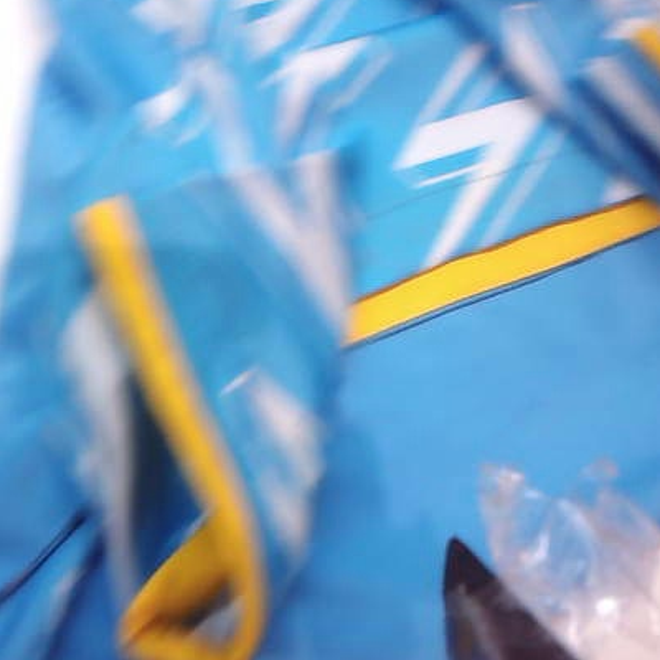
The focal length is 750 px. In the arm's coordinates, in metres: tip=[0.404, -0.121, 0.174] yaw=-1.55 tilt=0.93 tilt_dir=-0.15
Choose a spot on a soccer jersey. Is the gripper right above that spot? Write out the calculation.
Soccer jersey: pixel (499, 363)
Spot straight below the gripper: (100, 576)
Offset right in the picture: about 0.143 m
Offset up in the picture: about 0.079 m
Picture right, in the arm's axes = (cos(yaw), sin(yaw)) = (cos(-1.55), sin(-1.55)) = (0.021, -1.000)
Picture up, in the arm's axes = (-sin(yaw), cos(yaw)) = (1.000, 0.021)
Move = offset right * picture right + offset up * picture up = 0.143 * (0.021, -1.000) + 0.079 * (1.000, 0.021) = (0.082, -0.141) m
Goal = tip + move = (0.404, -0.121) + (0.082, -0.141) = (0.486, -0.262) m
Length of the move = sqrt(0.082^2 + (-0.141)^2) = 0.163 m
Lined up (within 0.02 m)? 0.163 >= 0.02, so no
